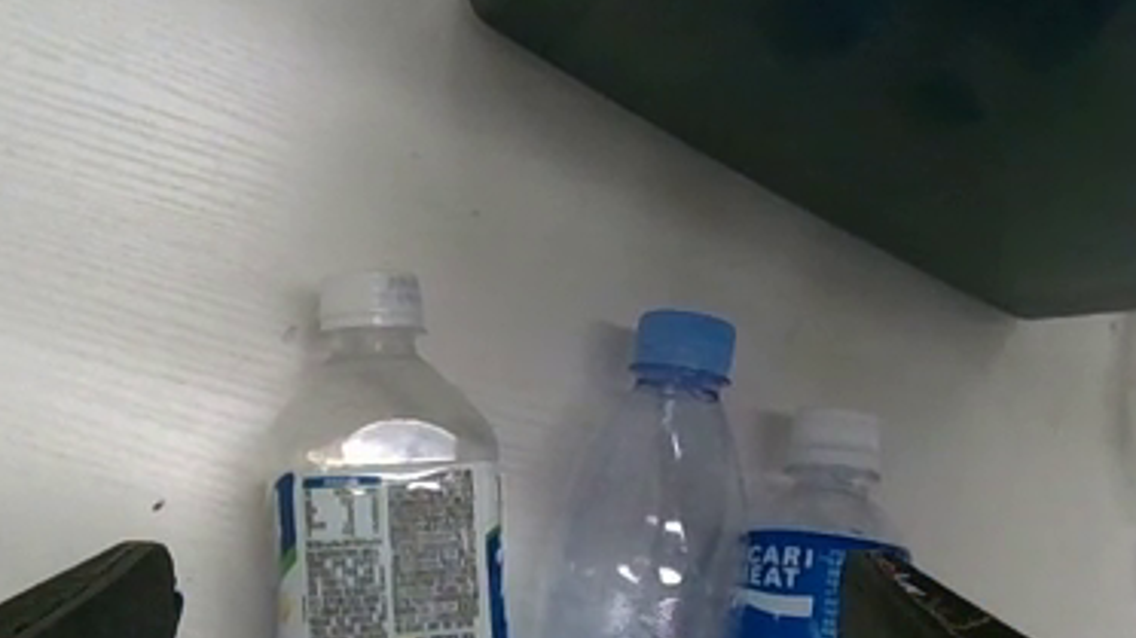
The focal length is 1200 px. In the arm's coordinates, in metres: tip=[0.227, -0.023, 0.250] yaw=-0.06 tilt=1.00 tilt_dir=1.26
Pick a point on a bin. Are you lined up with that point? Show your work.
Bin: at (1055, 4)
Spot straight below the gripper: (267, 546)
Offset right in the image ≈ 0.152 m
Offset up in the image ≈ 0.123 m
Image right, in the arm's axes = (cos(yaw), sin(yaw)) = (cos(-0.06), sin(-0.06)) = (0.998, -0.060)
Image up, in the arm's axes = (-sin(yaw), cos(yaw)) = (0.060, 0.998)
Move = offset right × image right + offset up × image up = 0.152 × (0.998, -0.060) + 0.123 × (0.060, 0.998) = (0.159, 0.114) m
Goal = tip + move = (0.227, -0.023) + (0.159, 0.114) = (0.386, 0.091) m
Length of the move = √(0.159² + 0.114²) = 0.196 m
Lined up (within 0.02 m)? 0.196 ≥ 0.02, so no
